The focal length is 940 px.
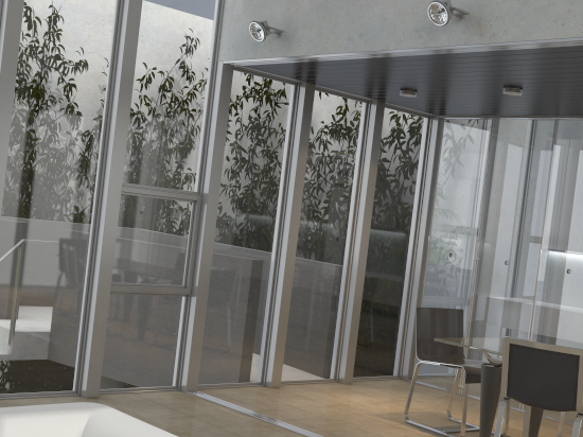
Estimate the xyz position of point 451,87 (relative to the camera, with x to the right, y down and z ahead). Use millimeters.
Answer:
(1278, -1047, 7516)

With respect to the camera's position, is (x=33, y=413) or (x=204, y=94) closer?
(x=33, y=413)

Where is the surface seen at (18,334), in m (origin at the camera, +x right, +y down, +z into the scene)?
(-1.95, 0.83, 6.77)

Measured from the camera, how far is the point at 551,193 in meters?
8.45

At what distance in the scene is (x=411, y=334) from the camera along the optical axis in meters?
9.47

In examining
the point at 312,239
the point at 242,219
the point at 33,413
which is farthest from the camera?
the point at 312,239

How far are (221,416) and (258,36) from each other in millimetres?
2828

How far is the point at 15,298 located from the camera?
6737mm

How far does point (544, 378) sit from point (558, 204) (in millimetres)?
2906

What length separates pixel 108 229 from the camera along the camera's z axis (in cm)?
706

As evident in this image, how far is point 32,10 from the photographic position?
666 centimetres

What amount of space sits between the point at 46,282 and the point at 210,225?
1.43 metres

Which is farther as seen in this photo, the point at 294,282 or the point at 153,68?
the point at 294,282

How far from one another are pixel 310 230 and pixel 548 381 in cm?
323

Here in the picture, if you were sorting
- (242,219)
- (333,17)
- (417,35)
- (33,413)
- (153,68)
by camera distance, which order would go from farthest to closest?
(242,219) > (153,68) > (333,17) > (417,35) > (33,413)

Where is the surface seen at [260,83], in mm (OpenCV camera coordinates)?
(-264, -1149, 8055)

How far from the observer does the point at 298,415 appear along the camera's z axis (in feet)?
23.8

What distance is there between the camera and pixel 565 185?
27.4 ft

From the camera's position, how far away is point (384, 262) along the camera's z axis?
9264 mm

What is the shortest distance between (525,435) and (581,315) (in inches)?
76.3

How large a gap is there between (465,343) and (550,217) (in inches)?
81.3

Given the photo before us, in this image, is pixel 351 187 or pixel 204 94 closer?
pixel 204 94

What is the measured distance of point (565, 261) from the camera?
8257 mm
